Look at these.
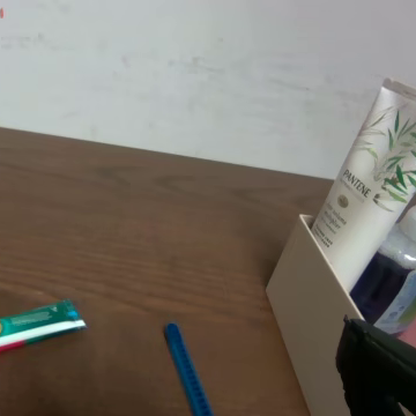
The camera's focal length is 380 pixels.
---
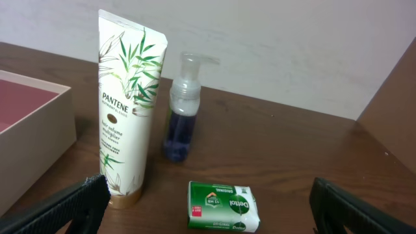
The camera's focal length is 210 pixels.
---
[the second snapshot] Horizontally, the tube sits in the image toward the left.
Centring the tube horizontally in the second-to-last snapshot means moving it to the left.
